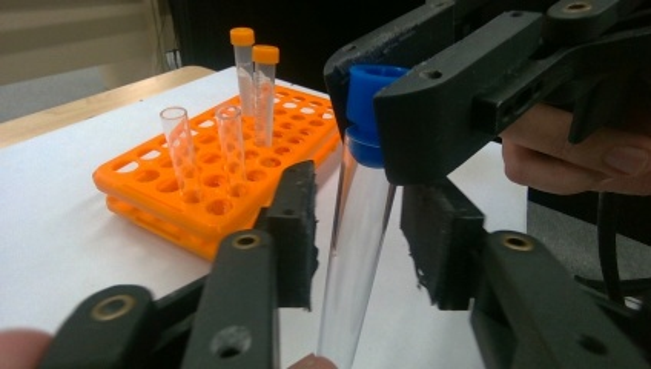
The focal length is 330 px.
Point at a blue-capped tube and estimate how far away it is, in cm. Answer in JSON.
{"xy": [364, 194], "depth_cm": 8.4}
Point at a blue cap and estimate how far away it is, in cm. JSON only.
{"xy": [372, 77], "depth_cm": 8.2}
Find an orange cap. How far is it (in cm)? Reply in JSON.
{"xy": [243, 39], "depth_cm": 30.0}
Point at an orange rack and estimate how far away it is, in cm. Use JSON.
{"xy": [134, 177], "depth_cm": 24.8}
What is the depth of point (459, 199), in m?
0.081
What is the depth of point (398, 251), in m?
0.284
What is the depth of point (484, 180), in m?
0.382
